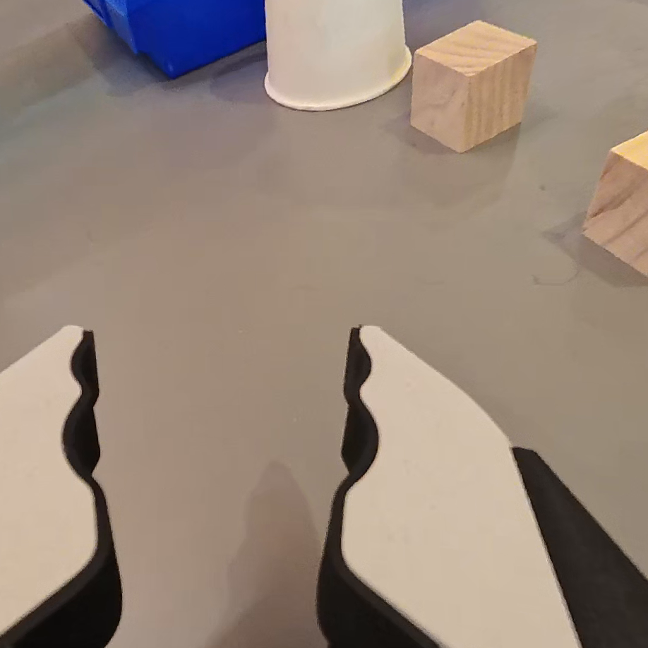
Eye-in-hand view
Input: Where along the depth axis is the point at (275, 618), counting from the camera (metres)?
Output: 0.162
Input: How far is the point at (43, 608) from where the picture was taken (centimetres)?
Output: 5.8
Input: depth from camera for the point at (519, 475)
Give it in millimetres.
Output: 90
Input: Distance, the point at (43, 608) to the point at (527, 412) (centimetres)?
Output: 17.7
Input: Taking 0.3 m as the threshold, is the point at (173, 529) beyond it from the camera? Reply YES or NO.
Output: NO
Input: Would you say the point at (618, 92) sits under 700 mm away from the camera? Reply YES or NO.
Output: YES
